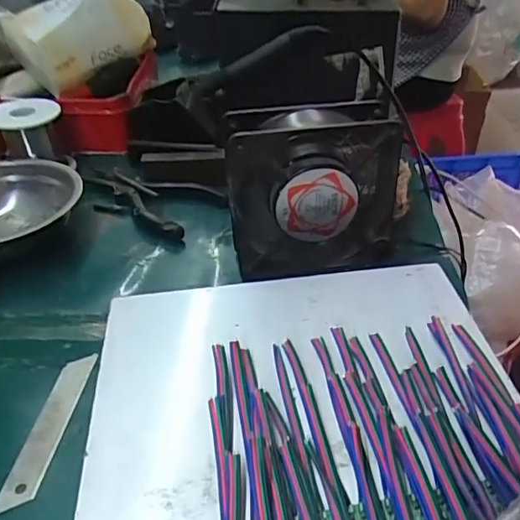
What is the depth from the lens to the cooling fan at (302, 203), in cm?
39.0
